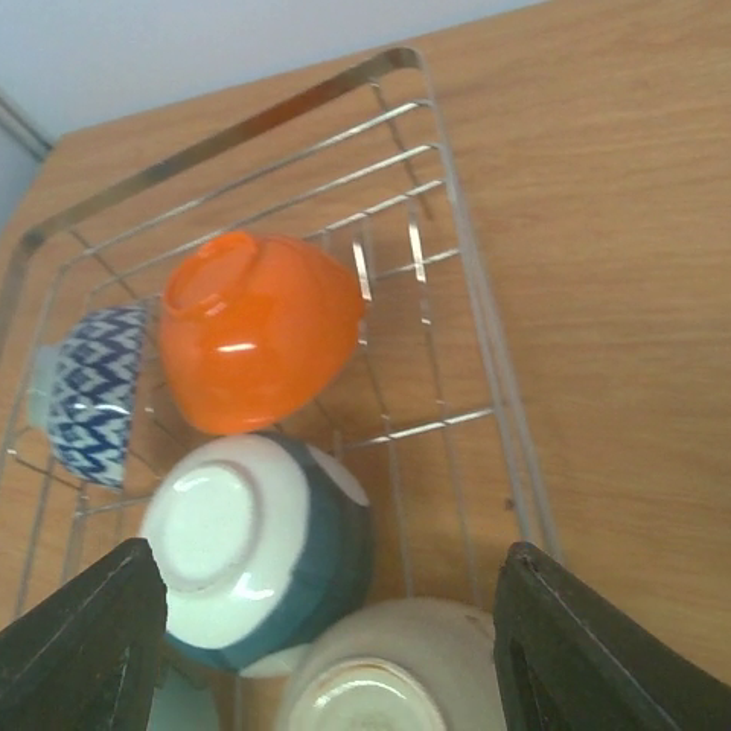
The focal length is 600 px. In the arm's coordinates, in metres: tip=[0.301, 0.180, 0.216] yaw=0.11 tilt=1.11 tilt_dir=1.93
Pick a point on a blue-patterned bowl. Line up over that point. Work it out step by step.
Blue-patterned bowl: pixel (84, 376)
Spot straight below the gripper: (550, 695)
Error right in the picture ≈ -0.187 m
Error up in the picture ≈ 0.142 m
Picture right, in the arm's axes = (cos(yaw), sin(yaw)) = (cos(0.11), sin(0.11)) = (0.994, 0.110)
Picture up, in the arm's axes = (-sin(yaw), cos(yaw)) = (-0.110, 0.994)
Move = error right × picture right + error up × picture up = -0.187 × (0.994, 0.110) + 0.142 × (-0.110, 0.994) = (-0.201, 0.121) m
New position = tip + move = (0.301, 0.180) + (-0.201, 0.121) = (0.100, 0.301) m
Length of the move = √((-0.201)² + 0.121²) = 0.235 m
Lined up to begin with (within 0.02 m)? 0.235 ≥ 0.02, so no
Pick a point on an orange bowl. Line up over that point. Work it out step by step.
Orange bowl: pixel (261, 311)
Spot straight below the gripper: (550, 695)
Error right in the picture ≈ -0.078 m
Error up in the picture ≈ 0.144 m
Picture right, in the arm's axes = (cos(yaw), sin(yaw)) = (cos(0.11), sin(0.11)) = (0.994, 0.110)
Picture up, in the arm's axes = (-sin(yaw), cos(yaw)) = (-0.110, 0.994)
Move = error right × picture right + error up × picture up = -0.078 × (0.994, 0.110) + 0.144 × (-0.110, 0.994) = (-0.093, 0.135) m
New position = tip + move = (0.301, 0.180) + (-0.093, 0.135) = (0.208, 0.315) m
Length of the move = √((-0.093)² + 0.135²) = 0.164 m
Lined up to begin with (within 0.02 m)? 0.164 ≥ 0.02, so no
